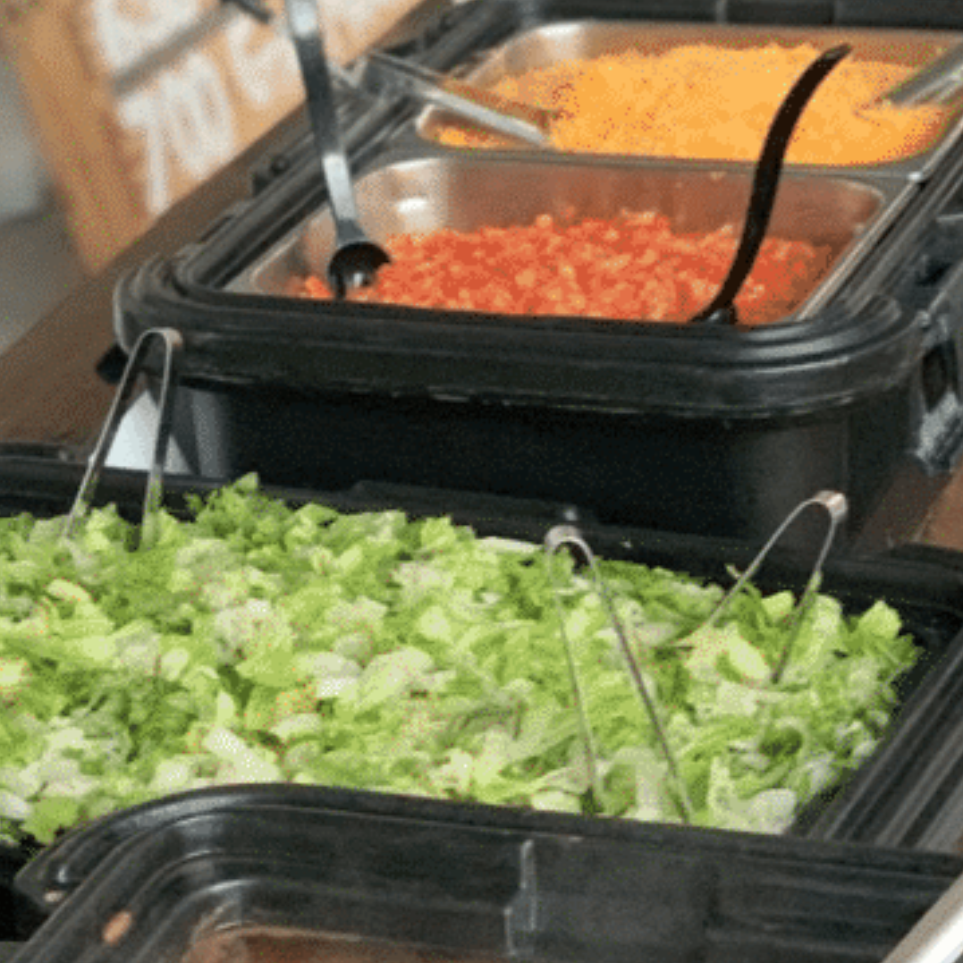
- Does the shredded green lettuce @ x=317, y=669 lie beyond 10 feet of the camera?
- Nope
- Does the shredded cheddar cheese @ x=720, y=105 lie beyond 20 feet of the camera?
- Nope
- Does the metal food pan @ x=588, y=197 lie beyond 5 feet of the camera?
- Yep
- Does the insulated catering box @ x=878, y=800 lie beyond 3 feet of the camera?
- Yep
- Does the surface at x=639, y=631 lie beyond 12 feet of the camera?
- Nope
